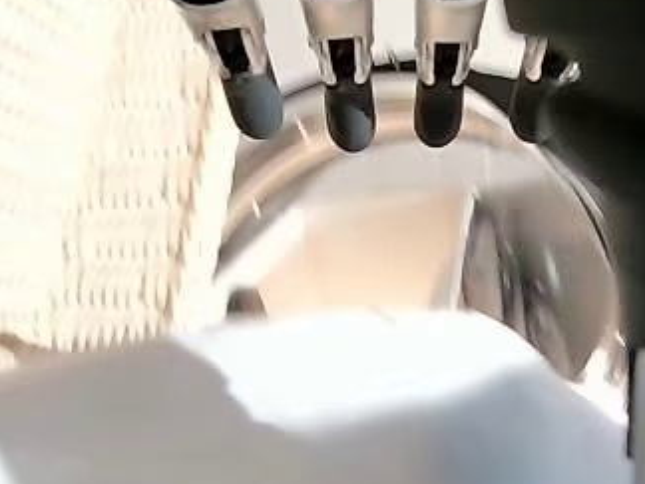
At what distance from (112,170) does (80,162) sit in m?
0.01

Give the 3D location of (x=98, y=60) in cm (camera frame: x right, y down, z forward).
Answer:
(-10.4, -8.3, 31.2)

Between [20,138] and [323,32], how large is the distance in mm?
182

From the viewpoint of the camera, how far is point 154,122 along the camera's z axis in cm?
30.1

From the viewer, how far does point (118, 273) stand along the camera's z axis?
0.944 ft

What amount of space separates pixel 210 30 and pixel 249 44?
0.01 meters

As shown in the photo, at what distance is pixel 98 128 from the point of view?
309 mm

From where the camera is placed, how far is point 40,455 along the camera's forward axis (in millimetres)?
165

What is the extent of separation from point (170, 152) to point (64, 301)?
0.273 feet

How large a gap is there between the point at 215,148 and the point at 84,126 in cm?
6.4

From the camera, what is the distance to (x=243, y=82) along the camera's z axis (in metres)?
0.15

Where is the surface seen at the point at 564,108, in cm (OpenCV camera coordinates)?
(2.4, -1.3, 6.3)

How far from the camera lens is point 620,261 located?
6.3cm

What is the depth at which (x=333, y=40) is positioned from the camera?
14.7 centimetres

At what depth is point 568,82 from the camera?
2.55 inches

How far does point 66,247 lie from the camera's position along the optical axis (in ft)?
0.97

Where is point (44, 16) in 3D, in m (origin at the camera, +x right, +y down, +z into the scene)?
(-0.117, -0.094, 0.286)

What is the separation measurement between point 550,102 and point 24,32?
267 mm
